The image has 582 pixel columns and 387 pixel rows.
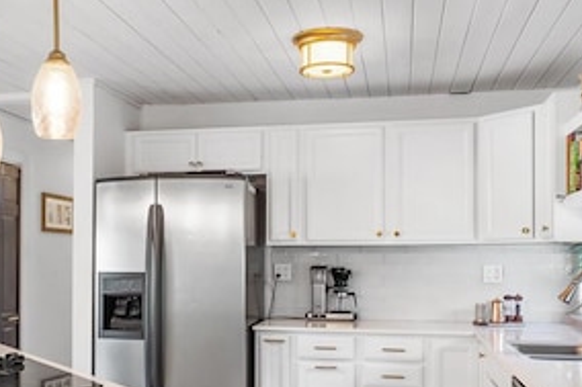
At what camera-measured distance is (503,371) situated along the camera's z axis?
3141 millimetres

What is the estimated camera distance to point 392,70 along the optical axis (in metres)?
4.37

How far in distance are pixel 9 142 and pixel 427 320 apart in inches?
128

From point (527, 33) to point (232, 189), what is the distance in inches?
67.6

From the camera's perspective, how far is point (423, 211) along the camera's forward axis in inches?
178

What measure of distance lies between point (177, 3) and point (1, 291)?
3197mm

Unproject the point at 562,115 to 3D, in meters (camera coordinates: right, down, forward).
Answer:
(1.37, -0.39, 3.89)

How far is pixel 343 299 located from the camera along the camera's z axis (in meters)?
4.81

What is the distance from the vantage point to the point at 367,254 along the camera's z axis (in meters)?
4.83

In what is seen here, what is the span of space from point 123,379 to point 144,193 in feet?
3.55

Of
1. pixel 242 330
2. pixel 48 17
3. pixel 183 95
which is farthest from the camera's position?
pixel 183 95

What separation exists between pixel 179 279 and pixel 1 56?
155cm

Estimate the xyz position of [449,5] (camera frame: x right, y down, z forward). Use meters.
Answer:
(0.67, -0.80, 3.27)

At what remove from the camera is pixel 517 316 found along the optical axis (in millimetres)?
4494

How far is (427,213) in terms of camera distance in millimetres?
4520

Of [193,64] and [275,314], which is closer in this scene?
[193,64]

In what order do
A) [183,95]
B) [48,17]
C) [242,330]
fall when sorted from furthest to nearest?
[183,95], [242,330], [48,17]

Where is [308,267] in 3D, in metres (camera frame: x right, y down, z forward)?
(0.11, 0.50, 4.88)

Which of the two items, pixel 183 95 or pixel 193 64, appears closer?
pixel 193 64

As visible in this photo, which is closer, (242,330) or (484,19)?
(484,19)

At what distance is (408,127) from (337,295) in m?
1.16

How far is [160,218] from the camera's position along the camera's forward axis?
416cm

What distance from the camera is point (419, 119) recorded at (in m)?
4.70
